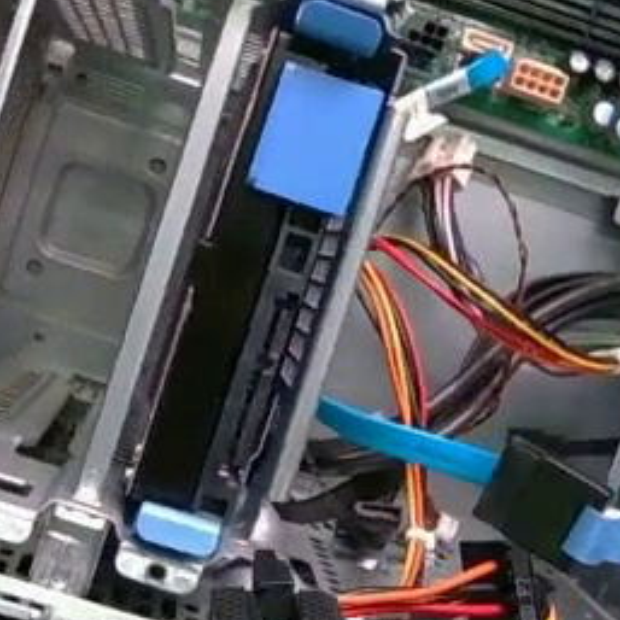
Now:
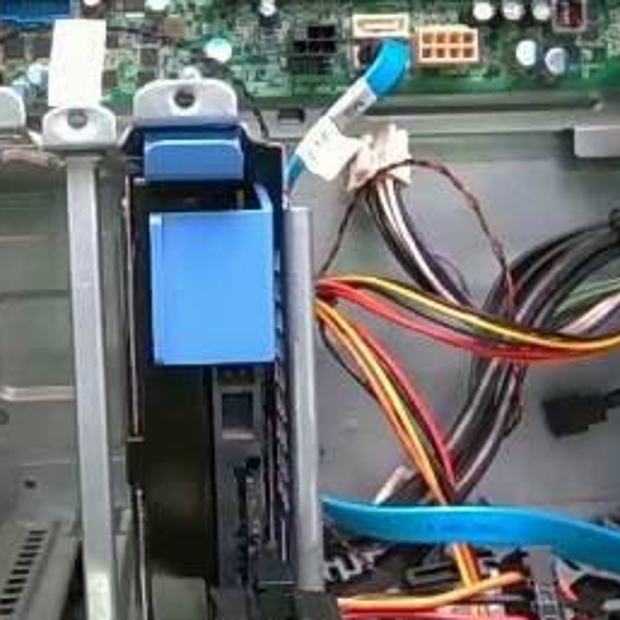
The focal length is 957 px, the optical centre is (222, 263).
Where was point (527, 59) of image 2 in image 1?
[602, 118]
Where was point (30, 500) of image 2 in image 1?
[33, 351]
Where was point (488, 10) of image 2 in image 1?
[583, 65]
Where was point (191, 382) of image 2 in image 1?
[267, 212]
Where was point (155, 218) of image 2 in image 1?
[290, 64]
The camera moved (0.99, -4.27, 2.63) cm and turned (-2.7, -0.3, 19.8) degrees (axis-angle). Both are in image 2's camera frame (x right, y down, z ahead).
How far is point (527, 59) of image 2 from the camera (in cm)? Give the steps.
Same point in image 1: (602, 118)
Lens distortion: small
Without the rotation = (602, 118) rotated by (2.7, 0.3, -19.8) degrees = (532, -51)
Disparity in y = -51 - 59 = -110 px
Pixels from centre = -51 - 263 = -314 px
Depth = (focal length * move down - pixels from centre * move ahead) / disparity = (957 * (-4.27) - (-314) * 2.63) / (-110) = (-4086.39 - (-825.82)) / (-110) = -3260.57 / (-110) = 29.6 cm
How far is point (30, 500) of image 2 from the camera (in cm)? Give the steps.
Same point in image 1: (33, 351)
Lens distortion: small
Without the rotation = (33, 351) rotated by (2.7, 0.3, -19.8) degrees = (72, 364)
Disparity in y = 364 - 500 = -136 px
Pixels from centre = 364 - 263 = 101 px
Depth = (focal length * move down - pixels from centre * move ahead) / disparity = (957 * (-4.27) - 101 * 2.63) / (-136) = (-4086.39 - 265.63) / (-136) = -4352.02 / (-136) = 32.0 cm
